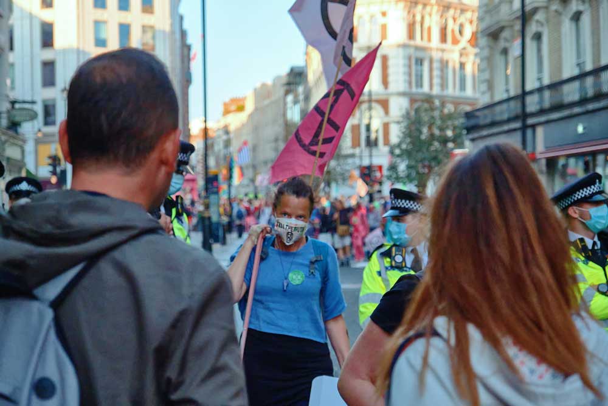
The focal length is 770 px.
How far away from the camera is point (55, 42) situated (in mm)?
58438

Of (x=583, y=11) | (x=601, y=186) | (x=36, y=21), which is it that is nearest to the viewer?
(x=601, y=186)

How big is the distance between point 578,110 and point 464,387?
24.3 meters

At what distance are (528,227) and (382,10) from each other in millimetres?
66155

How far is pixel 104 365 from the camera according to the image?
1.45 metres

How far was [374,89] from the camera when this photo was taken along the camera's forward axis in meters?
66.3

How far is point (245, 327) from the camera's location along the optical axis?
4.34m

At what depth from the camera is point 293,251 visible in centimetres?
466

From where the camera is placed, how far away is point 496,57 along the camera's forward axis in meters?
32.5

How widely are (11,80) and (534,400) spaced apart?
6133 centimetres

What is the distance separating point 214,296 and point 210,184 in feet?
84.4

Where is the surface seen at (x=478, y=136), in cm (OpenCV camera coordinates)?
(741, -283, 3262)

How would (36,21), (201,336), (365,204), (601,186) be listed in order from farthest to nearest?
1. (36,21)
2. (365,204)
3. (601,186)
4. (201,336)

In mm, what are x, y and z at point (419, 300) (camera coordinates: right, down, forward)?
(278, 235, 1859)

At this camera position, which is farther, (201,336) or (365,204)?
(365,204)

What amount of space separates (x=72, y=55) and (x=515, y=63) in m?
38.7

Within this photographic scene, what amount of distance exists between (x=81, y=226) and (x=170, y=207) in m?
4.66

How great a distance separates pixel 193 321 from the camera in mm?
1457

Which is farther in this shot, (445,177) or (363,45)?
(363,45)

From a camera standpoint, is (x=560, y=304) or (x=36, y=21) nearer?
(x=560, y=304)

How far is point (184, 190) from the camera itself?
55125 millimetres

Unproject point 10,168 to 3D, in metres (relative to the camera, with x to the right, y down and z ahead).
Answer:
(-11.54, -1.34, 30.22)

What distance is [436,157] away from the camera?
1742 inches
